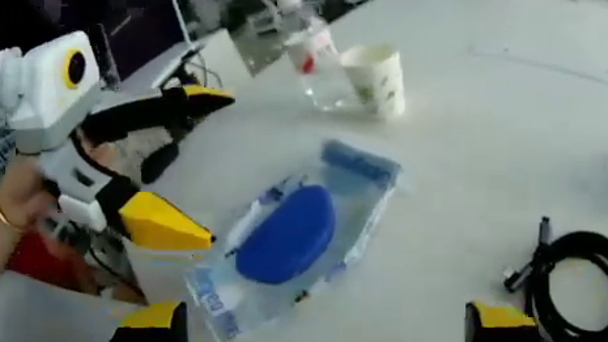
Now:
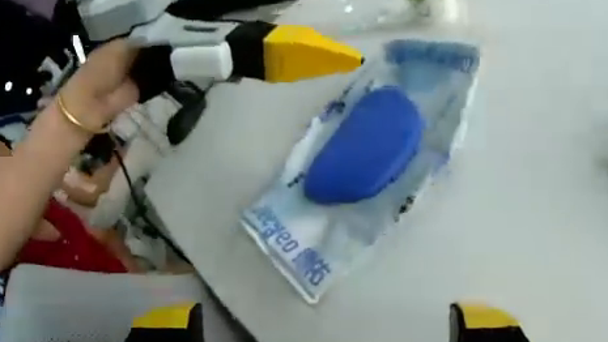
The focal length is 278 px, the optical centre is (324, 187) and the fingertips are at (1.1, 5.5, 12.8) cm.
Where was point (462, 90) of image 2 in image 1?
[372, 204]
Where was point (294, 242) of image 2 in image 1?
[220, 303]
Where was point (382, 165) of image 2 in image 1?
[295, 257]
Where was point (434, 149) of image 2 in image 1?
[336, 254]
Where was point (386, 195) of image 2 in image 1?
[290, 284]
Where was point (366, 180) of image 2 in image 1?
[280, 268]
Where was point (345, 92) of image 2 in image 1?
[284, 181]
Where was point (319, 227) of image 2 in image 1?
[240, 297]
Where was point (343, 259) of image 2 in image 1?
[250, 325]
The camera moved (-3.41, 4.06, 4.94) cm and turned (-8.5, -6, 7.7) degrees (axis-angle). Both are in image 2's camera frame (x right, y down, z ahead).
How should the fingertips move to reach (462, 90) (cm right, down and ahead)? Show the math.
Same point in image 1: (372, 204)
Lens distortion: too large to triangulate
Depth by eye ≈ 16.5 cm
Right of the camera ≈ 9.4 cm
Down from the camera ≈ -6.6 cm
From the fingertips = (right, down, depth) - fingertips = (9.4, -6.6, 16.5) - (1.1, 5.5, 12.8) = (8.3, -12.1, 3.7) cm
Is that point where the fingertips would close? no
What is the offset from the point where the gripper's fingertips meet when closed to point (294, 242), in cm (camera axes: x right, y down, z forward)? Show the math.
Same point in image 1: (220, 303)
Lens distortion: too large to triangulate
Depth by eye ≈ 18.2 cm
Right of the camera = (x - centre x) · depth / focal length = (294 - 324) · 18.2 / 278 = -2.0 cm
Down from the camera = (y - centre y) · depth / focal length = (242 - 187) · 18.2 / 278 = 3.6 cm
From the fingertips = (right, down, depth) - fingertips = (-2.0, 3.6, 18.2) - (1.1, 5.5, 12.8) = (-3.1, -1.9, 5.4) cm
Is that point where the fingertips would close? no
